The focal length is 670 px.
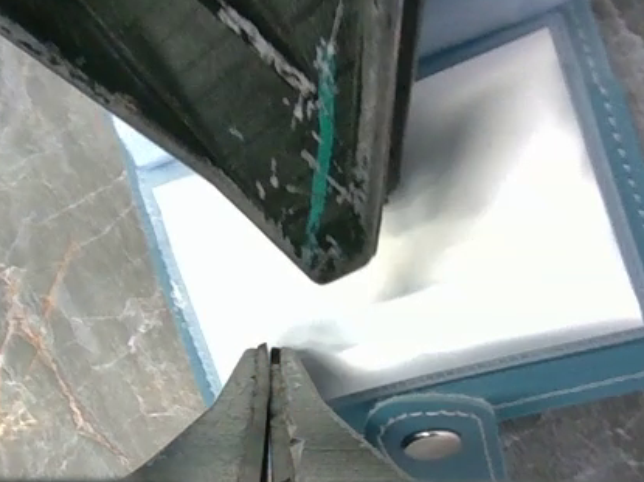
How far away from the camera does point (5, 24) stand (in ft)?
0.29

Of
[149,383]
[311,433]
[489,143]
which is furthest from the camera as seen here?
[149,383]

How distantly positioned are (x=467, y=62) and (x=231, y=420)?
0.08m

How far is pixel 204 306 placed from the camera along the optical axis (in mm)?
152

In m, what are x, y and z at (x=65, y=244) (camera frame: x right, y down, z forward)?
(-0.065, 0.001, 0.166)

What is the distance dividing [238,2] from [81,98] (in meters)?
0.09

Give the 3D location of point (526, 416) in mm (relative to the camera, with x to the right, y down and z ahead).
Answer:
(43, 37, 144)

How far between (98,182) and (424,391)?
0.301 feet

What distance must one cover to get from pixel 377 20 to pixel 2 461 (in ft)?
0.51

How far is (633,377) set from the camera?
5.20 inches

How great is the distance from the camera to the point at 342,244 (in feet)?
0.37

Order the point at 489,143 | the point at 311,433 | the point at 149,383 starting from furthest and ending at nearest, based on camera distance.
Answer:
the point at 149,383 → the point at 489,143 → the point at 311,433

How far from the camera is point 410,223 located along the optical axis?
0.14 m

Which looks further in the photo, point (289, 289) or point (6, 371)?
point (6, 371)

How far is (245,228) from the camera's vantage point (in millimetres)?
149

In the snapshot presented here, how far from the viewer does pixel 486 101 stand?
137 millimetres

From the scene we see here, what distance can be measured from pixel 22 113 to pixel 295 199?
0.309 feet

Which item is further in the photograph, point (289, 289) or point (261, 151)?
point (289, 289)

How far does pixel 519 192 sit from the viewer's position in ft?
0.45

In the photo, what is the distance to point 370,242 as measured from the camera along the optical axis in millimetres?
112

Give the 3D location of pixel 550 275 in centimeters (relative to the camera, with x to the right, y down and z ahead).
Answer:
(4.5, 0.7, 13.5)

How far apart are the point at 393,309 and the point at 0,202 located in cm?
10.5

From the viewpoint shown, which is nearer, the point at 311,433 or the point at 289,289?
the point at 311,433
